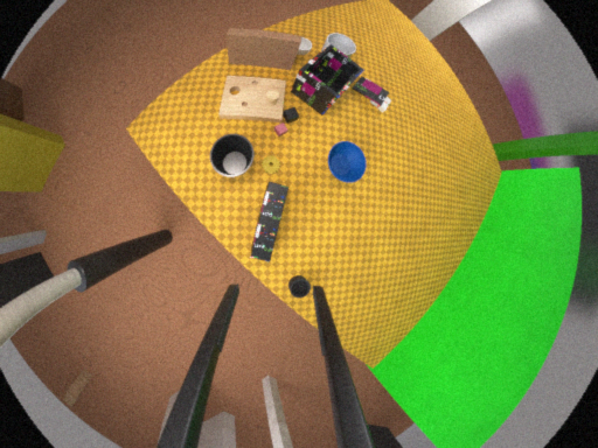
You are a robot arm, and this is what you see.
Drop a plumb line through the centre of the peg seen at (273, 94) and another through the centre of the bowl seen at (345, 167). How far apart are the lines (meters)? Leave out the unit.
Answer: 0.211
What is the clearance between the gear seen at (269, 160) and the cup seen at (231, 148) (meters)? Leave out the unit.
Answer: 0.026
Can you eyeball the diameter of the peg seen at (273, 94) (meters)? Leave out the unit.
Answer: 0.024
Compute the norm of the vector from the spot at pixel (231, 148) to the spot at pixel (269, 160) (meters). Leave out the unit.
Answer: 0.080
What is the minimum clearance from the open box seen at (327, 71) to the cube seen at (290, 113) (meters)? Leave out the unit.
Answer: 0.039
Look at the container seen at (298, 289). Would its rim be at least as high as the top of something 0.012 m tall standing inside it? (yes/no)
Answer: Yes
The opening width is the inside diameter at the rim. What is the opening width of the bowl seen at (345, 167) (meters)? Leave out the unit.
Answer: 0.088
